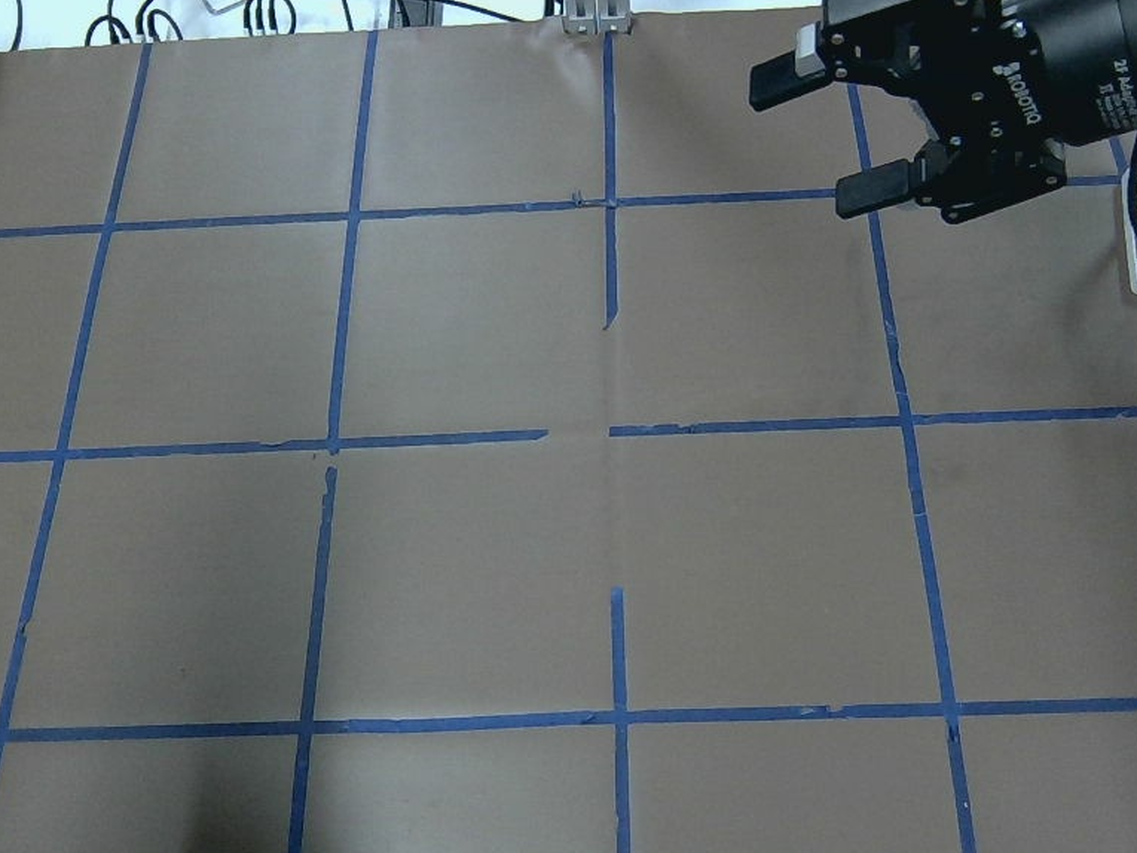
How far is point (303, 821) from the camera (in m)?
0.768
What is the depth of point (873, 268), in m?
0.939
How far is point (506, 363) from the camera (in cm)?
91.4
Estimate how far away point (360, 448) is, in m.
0.896
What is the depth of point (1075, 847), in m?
0.734
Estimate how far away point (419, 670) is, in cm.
80.5
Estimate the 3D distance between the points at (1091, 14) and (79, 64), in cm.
104.5
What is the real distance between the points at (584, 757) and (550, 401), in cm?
30.0
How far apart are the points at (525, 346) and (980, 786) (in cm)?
50.7
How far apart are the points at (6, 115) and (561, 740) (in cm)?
86.5
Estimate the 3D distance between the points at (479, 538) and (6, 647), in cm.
38.8
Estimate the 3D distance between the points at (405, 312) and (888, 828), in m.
0.584
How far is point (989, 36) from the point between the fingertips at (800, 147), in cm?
10.7
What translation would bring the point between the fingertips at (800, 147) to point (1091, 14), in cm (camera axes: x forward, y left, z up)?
-11.1, -8.6, 1.8
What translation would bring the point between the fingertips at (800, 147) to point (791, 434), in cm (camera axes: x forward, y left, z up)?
37.1, -6.7, -13.3
